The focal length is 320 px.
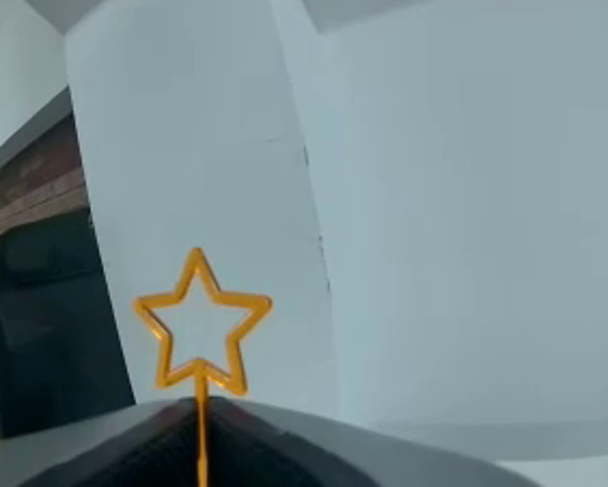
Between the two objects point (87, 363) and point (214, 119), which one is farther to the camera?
point (87, 363)

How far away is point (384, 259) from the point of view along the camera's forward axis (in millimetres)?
504

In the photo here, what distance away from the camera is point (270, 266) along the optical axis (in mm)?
376

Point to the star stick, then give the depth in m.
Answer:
[201,322], 0.430 m

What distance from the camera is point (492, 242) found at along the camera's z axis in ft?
1.48

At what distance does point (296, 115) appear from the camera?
13.08 inches

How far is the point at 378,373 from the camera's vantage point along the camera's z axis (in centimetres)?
53.8

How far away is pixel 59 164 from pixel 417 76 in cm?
92.7

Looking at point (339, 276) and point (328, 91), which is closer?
point (339, 276)

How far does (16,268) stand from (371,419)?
0.86 metres

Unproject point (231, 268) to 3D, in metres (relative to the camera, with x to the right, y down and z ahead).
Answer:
(-0.088, 0.031, 0.396)

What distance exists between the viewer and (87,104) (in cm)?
43.8

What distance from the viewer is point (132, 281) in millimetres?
472

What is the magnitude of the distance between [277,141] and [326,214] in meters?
0.10

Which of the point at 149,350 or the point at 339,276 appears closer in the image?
the point at 339,276

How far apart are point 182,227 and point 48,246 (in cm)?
46.7

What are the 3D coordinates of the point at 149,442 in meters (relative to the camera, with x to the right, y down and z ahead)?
(-0.038, 0.055, 0.073)

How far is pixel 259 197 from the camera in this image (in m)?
0.36
